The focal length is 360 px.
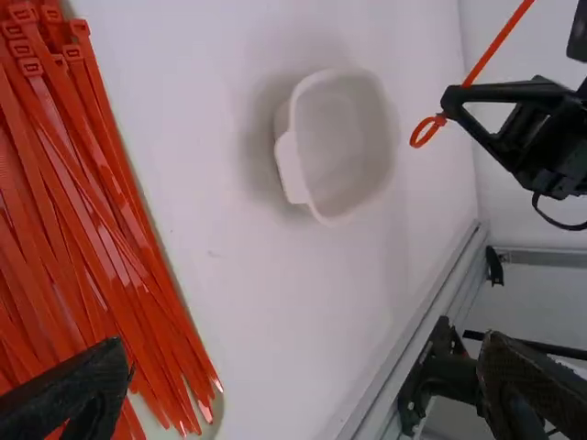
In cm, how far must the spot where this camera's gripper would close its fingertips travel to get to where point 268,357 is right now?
26.1

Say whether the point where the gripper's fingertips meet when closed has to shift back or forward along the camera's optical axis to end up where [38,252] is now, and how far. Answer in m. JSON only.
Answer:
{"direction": "forward", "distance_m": 0.092}

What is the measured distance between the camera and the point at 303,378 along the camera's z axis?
37.8 centimetres

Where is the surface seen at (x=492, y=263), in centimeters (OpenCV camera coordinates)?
(46.9, 9.9, 87.2)

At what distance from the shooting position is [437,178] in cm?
69.9

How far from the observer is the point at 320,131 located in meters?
0.393

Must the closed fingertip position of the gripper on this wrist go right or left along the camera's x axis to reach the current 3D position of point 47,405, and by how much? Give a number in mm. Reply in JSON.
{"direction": "left", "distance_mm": 48}

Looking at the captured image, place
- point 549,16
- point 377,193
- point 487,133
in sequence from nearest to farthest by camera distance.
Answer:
1. point 487,133
2. point 377,193
3. point 549,16

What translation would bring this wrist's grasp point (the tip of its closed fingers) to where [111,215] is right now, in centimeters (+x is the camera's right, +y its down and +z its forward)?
(-11.5, -3.9, 12.0)

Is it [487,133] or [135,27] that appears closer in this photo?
[135,27]

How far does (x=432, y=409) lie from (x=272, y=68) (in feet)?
1.685

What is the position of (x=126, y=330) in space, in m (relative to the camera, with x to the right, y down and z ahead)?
(-0.110, 0.067, 0.223)

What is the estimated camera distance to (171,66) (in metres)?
0.257

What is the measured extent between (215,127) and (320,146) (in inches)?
5.46

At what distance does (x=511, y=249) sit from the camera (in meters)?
0.897

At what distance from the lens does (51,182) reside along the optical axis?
0.625 ft

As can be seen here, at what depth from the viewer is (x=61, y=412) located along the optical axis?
0.230 feet

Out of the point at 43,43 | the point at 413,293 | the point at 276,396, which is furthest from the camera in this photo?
the point at 413,293

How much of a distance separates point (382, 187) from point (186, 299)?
0.853 feet

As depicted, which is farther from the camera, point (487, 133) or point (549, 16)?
point (549, 16)

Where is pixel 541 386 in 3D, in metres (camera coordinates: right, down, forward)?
(0.048, 0.032, 0.071)

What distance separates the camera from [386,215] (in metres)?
0.527

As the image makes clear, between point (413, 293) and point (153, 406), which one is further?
point (413, 293)

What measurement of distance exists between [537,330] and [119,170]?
107.1 cm

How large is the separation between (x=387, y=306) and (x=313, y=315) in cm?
18.4

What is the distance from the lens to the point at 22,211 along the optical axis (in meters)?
0.180

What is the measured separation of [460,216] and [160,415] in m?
0.763
